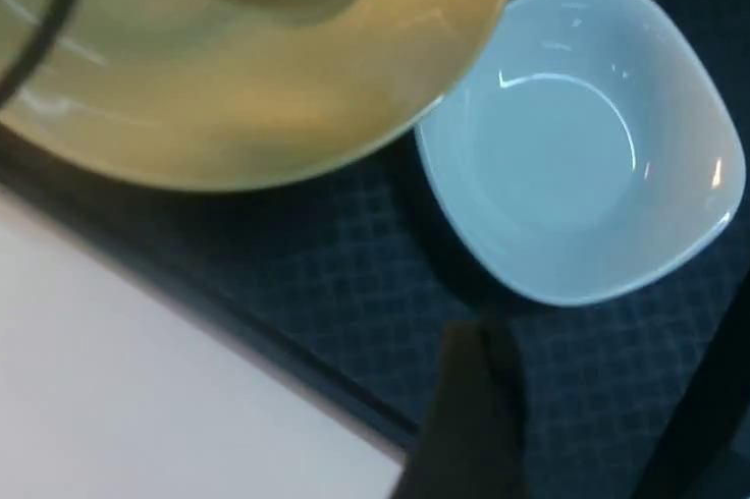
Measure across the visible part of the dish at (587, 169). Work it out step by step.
True size ≈ 12.9 cm
Opposite edges: (450, 221), (702, 68)
Size in pixels = √((702 - 450)² + (221 - 68)²) = 295 px
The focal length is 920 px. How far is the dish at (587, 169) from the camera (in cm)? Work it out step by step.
Depth = focal length × true size / size in pixels = 920 × 12.9 / 295 = 40.2 cm
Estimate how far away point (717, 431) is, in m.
0.364
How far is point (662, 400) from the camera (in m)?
0.386
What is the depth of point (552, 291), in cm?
37.8
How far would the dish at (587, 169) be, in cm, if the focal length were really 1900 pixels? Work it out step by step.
Depth = focal length × true size / size in pixels = 1900 × 12.9 / 295 = 83.1 cm
